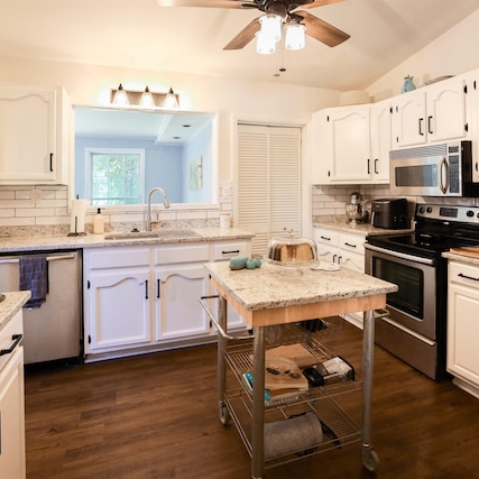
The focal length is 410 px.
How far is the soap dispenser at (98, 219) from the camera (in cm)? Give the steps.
Edge pixels: (98, 207), (98, 234)
Real span ≈ 23.5 cm
Apparent span = 234 - 207 = 27 px
Depth = focal length · real span / apparent span = 410 · 23.5 / 27 = 356.9 cm
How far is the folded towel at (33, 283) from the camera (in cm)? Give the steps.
Edge pixels: (33, 255), (34, 307)
Real span ≈ 36.3 cm
Apparent span = √((34 - 33)² + (307 - 255)²) = 52 px
Depth = focal length · real span / apparent span = 410 · 36.3 / 52 = 286.2 cm
